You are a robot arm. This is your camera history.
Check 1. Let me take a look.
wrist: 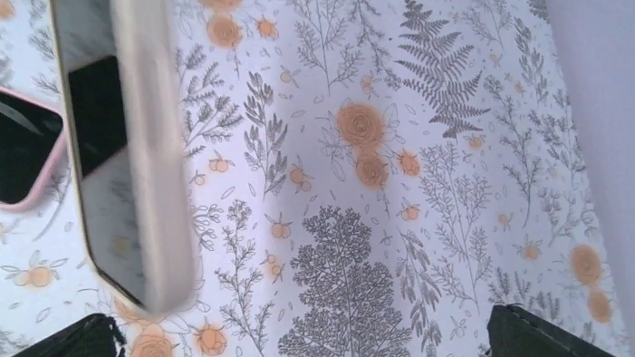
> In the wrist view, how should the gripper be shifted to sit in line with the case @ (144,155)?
Roughly 36mm left and 43mm up.
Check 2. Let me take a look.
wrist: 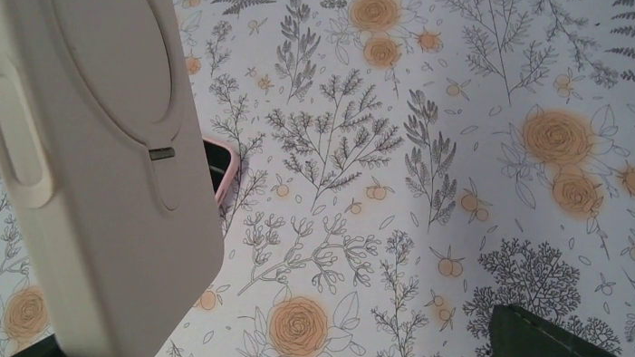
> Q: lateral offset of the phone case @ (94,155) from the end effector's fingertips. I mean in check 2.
About 44mm left.
